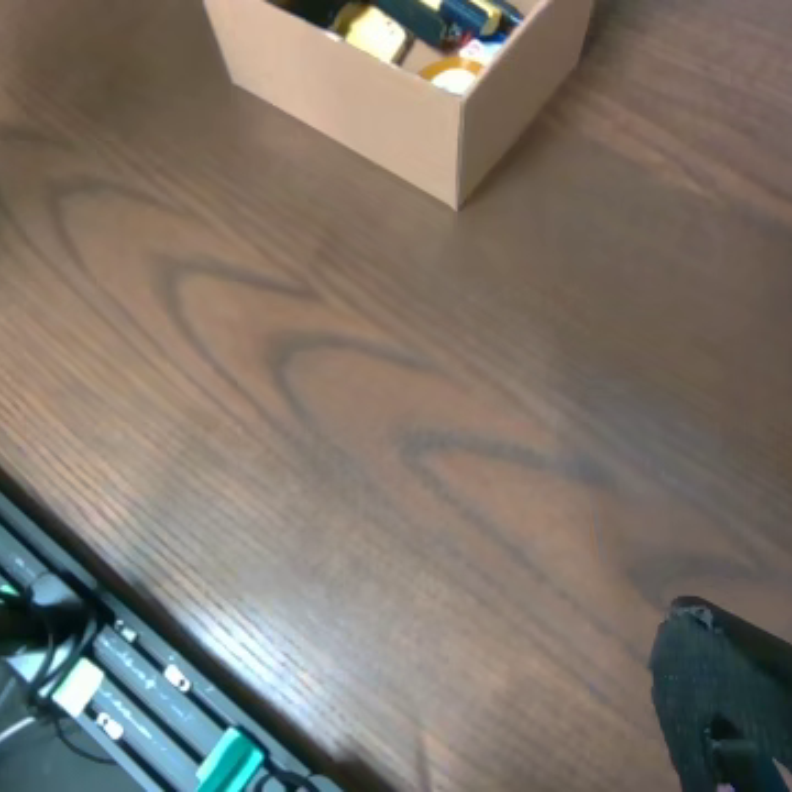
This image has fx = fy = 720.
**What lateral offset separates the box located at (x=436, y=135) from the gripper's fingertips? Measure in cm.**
right 7.1 cm

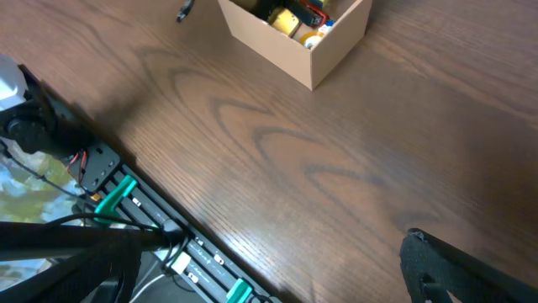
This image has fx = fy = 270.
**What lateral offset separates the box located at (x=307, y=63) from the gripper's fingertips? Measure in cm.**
right 5.5 cm

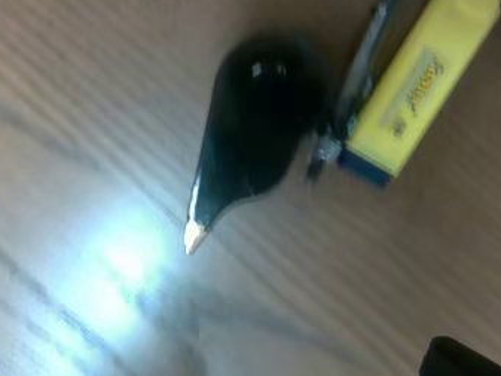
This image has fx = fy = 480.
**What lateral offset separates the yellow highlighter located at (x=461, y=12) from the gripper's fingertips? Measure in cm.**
right 9.8 cm

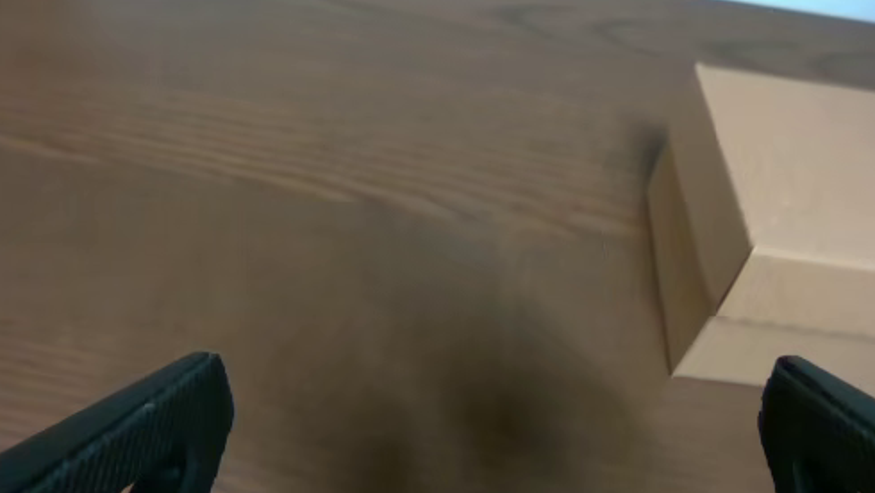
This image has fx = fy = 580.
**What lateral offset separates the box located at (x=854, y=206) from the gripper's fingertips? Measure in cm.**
right 15.2 cm

